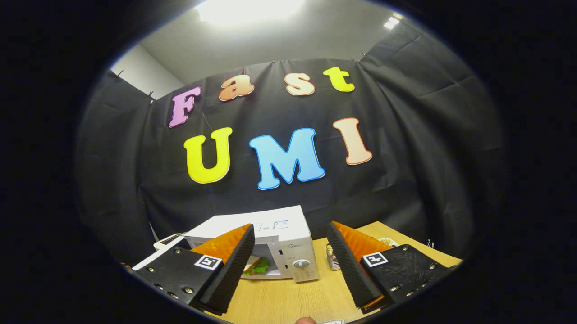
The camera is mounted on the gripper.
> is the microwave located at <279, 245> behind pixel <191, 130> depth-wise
nope
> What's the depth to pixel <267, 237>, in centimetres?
32.3
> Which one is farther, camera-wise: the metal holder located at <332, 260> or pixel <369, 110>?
pixel <369, 110>
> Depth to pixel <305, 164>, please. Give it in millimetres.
718
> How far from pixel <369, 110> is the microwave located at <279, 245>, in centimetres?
94.1
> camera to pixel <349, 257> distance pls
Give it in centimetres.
7.8
